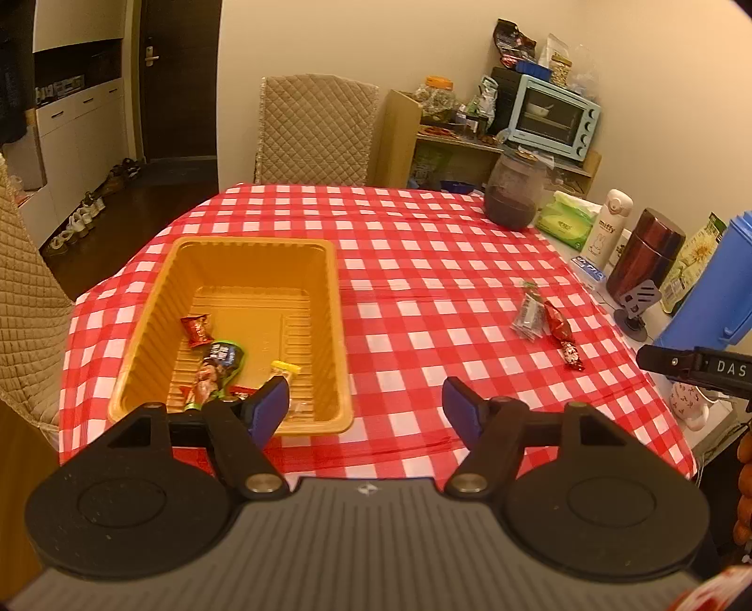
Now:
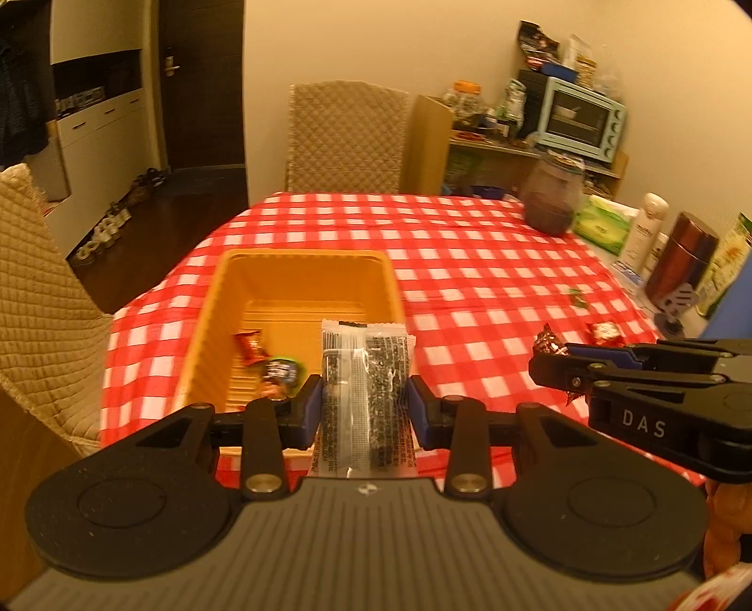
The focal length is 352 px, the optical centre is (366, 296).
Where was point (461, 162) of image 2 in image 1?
[431, 158]
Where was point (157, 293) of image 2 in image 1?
[116, 280]
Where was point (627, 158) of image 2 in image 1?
[600, 157]
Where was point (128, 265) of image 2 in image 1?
[100, 255]
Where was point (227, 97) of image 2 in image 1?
[205, 89]
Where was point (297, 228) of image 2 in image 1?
[253, 217]
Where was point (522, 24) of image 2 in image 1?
[499, 22]
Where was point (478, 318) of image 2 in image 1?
[423, 308]
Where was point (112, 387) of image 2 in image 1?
[70, 368]
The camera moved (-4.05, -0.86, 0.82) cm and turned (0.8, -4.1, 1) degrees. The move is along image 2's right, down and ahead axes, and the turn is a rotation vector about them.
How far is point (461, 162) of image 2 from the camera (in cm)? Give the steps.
In image 1: (431, 158)
Lens distortion: too large to triangulate
Depth by eye ≈ 151.7 cm
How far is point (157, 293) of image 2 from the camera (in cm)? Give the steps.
In image 1: (116, 280)
Lens distortion: too large to triangulate
Depth by eye ≈ 46.2 cm
